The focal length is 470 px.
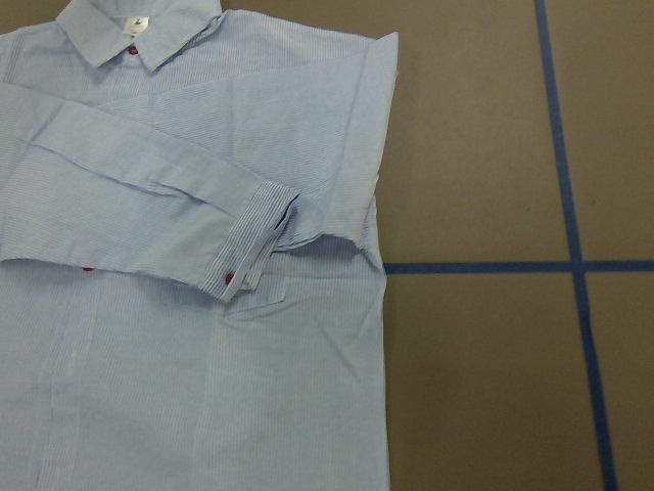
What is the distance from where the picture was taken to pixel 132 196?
1.459 feet

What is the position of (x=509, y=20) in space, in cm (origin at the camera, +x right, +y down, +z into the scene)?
(17.9, -22.1, 46.7)

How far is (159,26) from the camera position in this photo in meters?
0.505

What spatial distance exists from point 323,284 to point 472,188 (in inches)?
6.16

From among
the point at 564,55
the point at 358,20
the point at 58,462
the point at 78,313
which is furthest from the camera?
the point at 358,20

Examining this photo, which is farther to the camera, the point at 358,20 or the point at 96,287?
the point at 358,20

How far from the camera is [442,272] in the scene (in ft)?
1.302

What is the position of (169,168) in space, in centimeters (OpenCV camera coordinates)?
(-15.1, -7.2, 44.9)

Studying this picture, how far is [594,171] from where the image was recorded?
1.345 ft

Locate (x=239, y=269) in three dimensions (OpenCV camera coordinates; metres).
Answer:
(-0.076, 0.022, 0.403)

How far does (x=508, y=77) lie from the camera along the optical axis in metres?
0.447

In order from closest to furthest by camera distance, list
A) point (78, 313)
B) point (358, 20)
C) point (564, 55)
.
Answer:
point (78, 313), point (564, 55), point (358, 20)

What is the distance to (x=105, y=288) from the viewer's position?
42.1 cm

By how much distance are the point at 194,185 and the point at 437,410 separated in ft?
0.940

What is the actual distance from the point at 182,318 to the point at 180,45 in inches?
11.25

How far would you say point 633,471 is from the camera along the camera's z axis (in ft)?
1.109

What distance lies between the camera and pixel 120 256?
0.425 metres

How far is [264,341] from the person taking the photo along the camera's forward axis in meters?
0.393

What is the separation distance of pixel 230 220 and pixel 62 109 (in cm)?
23.4

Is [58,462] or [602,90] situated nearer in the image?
[58,462]

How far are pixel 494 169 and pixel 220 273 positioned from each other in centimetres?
25.7

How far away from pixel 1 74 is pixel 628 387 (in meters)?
0.673

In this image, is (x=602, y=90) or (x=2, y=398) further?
(x=602, y=90)
